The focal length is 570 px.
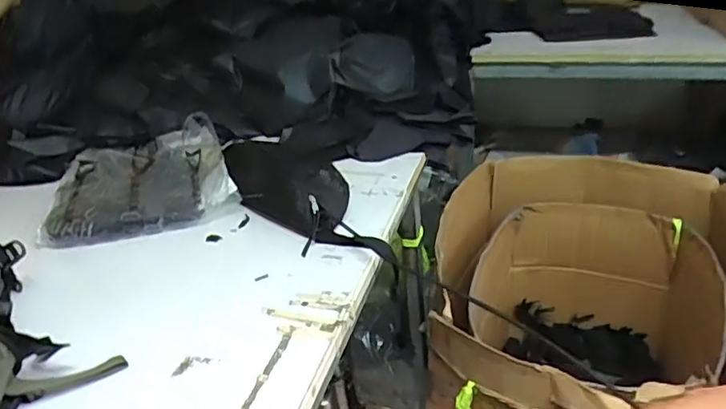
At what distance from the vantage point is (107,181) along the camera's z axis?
2.838 feet

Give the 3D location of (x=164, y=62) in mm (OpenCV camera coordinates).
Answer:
(-407, -290, 1177)

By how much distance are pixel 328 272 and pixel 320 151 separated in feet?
1.131

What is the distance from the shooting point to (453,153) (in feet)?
3.863

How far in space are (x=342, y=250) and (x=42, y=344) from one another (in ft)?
1.178

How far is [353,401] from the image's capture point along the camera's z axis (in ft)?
3.580

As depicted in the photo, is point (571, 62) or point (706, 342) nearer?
point (706, 342)

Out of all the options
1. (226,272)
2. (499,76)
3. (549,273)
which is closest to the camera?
(226,272)

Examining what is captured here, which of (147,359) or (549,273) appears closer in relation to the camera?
(147,359)

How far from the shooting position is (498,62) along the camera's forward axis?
1618mm

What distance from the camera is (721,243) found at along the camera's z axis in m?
1.129

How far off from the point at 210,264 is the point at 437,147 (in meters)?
0.478

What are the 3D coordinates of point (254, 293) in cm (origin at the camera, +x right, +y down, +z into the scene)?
(-13.2, 10.8, 69.7)

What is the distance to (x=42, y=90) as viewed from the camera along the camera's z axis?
1.180 metres

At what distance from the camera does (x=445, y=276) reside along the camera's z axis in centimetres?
146.8

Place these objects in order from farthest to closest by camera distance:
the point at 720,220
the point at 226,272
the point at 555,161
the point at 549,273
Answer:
the point at 549,273 > the point at 555,161 > the point at 720,220 > the point at 226,272

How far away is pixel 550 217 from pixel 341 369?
56.7 cm

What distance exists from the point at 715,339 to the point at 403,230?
2.549 ft

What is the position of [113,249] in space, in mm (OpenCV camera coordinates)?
(-343, 62, 788)

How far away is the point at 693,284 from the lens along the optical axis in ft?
4.044

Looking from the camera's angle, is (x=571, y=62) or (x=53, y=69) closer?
(x=53, y=69)

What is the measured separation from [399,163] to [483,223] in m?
0.450

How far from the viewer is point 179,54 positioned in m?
1.177
